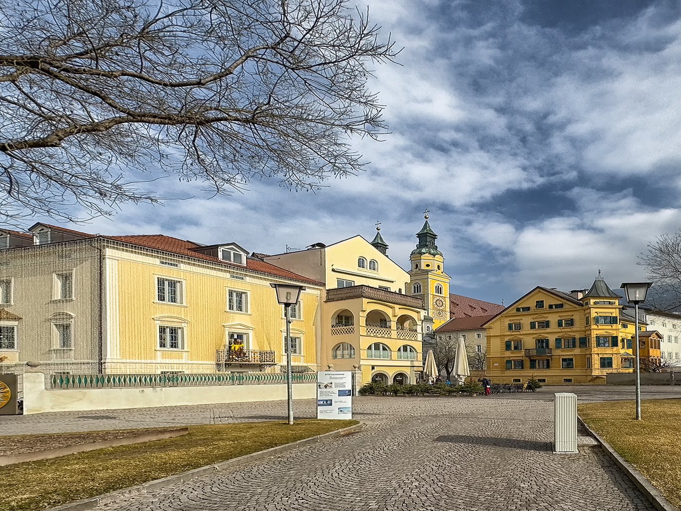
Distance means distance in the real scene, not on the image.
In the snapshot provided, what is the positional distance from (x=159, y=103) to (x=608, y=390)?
147 feet

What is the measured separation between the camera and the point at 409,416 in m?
20.8

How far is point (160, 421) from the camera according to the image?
1833 centimetres

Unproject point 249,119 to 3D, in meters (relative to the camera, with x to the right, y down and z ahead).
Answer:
(-1.28, -1.90, 8.82)

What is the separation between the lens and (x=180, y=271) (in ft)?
107

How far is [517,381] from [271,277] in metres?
41.1

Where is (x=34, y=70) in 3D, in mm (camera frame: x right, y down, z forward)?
(-3705, -2235, 7570)

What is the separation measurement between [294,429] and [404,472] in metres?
6.25

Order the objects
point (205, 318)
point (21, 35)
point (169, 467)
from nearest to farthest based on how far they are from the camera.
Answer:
point (21, 35) < point (169, 467) < point (205, 318)

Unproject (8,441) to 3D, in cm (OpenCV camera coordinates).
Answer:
(-657, 367, 1240)

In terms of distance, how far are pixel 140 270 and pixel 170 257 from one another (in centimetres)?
207

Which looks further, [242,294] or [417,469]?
[242,294]

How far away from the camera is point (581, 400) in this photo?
30.3m

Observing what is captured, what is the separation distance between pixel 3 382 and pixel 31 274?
410 inches

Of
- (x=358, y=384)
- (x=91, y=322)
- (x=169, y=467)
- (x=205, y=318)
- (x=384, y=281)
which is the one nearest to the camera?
(x=169, y=467)

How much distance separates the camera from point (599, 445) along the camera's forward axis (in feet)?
38.9

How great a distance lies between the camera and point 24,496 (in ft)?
23.8

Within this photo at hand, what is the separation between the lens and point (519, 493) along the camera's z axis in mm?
7692

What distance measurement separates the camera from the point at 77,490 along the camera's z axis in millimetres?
7635

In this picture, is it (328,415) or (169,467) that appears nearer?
(169,467)

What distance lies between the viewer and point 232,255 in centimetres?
3806

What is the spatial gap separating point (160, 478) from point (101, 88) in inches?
206

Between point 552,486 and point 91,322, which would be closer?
point 552,486
